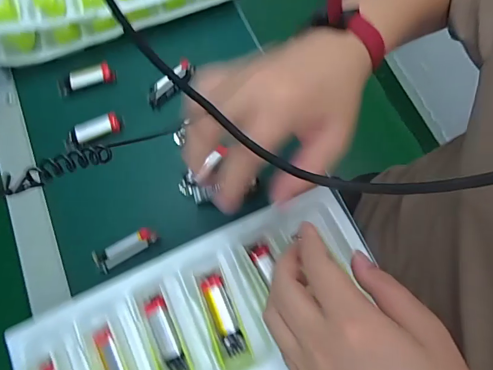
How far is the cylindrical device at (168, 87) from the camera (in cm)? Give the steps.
Edge pixels: (148, 103), (193, 66)
Physical span ≈ 6.7 cm
Apparent span = sqrt((193 - 148)^2 + (103 - 66)^2) = 58 px
Focal length ≈ 350 px
Distance from the camera = focal length * physical span / apparent span = 350 * 6.7 / 58 = 40.4 cm
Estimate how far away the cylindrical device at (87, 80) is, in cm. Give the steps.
Edge pixels: (60, 85), (113, 71)
Physical span ≈ 6.5 cm
Apparent span = sqrt((113 - 60)^2 + (85 - 71)^2) = 55 px
Distance from the camera = focal length * physical span / apparent span = 350 * 6.5 / 55 = 41.4 cm
